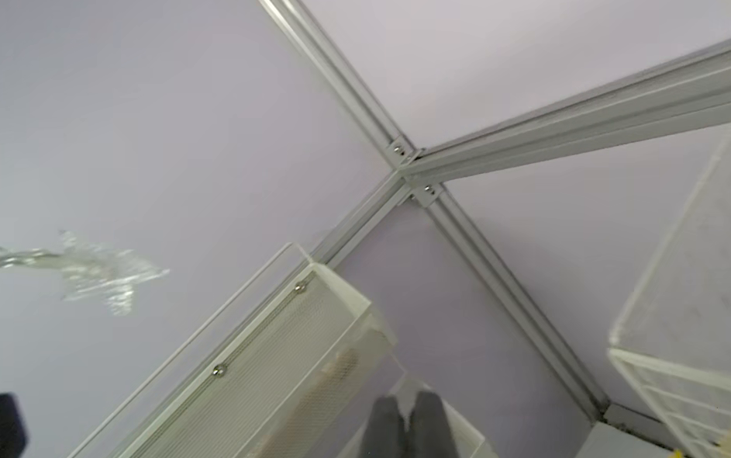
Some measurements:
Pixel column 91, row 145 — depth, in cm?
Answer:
59.1 cm.
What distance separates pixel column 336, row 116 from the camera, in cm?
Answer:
66.3 cm.
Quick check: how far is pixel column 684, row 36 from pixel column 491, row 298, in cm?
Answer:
49.3 cm.
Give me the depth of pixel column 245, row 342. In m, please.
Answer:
0.617 m.
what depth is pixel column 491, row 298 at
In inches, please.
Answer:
28.4 in.
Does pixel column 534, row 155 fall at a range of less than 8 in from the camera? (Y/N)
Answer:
N.
